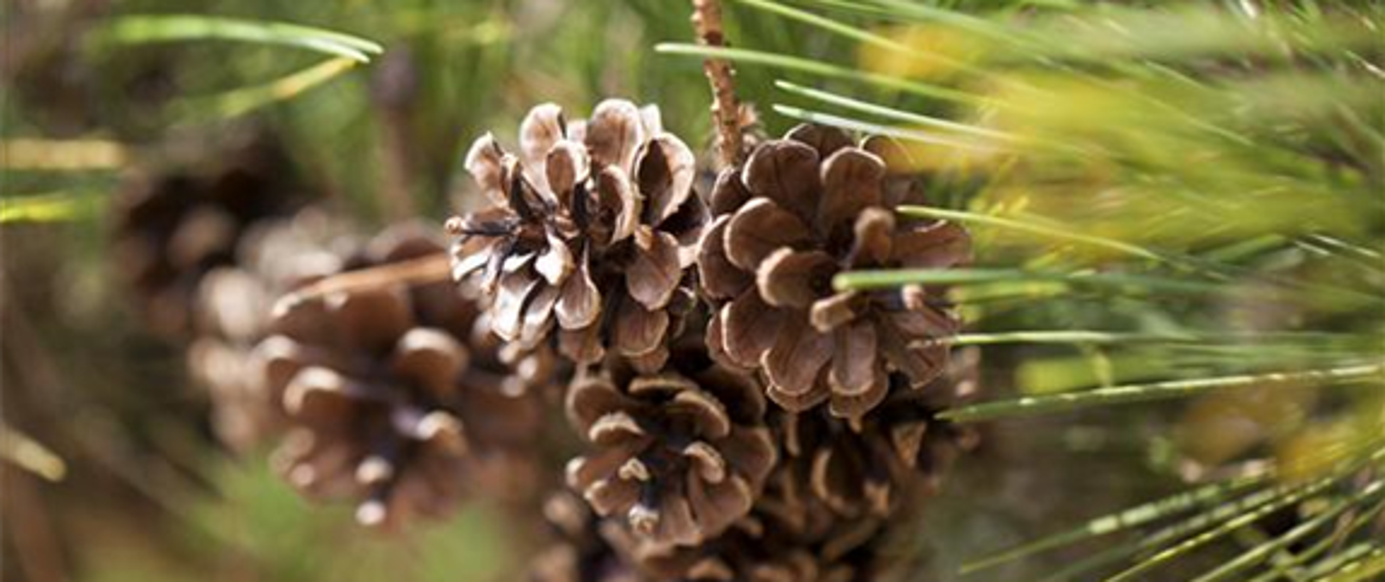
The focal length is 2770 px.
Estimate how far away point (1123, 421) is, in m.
0.608
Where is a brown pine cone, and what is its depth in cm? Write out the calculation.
Pixel: (392, 394)
Opposite edges: (331, 295), (454, 503)
Size in pixels = √((454 − 331)² + (503 − 295)²) = 242 px
Physical size ≈ 5.6 cm
Depth = focal length × physical size / size in pixels = 2770 × 5.6 / 242 = 64.1 cm
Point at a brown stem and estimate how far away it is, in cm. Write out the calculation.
Pixel: (372, 278)
Opposite edges: (276, 305), (450, 264)
Size in pixels = √((450 − 276)² + (305 − 264)²) = 179 px
Physical size ≈ 4.1 cm
Depth = focal length × physical size / size in pixels = 2770 × 4.1 / 179 = 63.4 cm
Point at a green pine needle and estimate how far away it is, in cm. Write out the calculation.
Pixel: (232, 35)
Opposite edges: (100, 30), (382, 49)
Size in pixels = √((382 − 100)² + (49 − 30)²) = 283 px
Physical size ≈ 6.3 cm
Depth = focal length × physical size / size in pixels = 2770 × 6.3 / 283 = 61.7 cm
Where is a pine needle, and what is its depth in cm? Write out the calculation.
Pixel: (816, 71)
Opposite edges: (657, 44), (980, 97)
Size in pixels = √((980 − 657)² + (97 − 44)²) = 327 px
Physical size ≈ 5.7 cm
Depth = focal length × physical size / size in pixels = 2770 × 5.7 / 327 = 48.3 cm
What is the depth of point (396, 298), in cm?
64.2
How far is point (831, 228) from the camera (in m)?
0.510
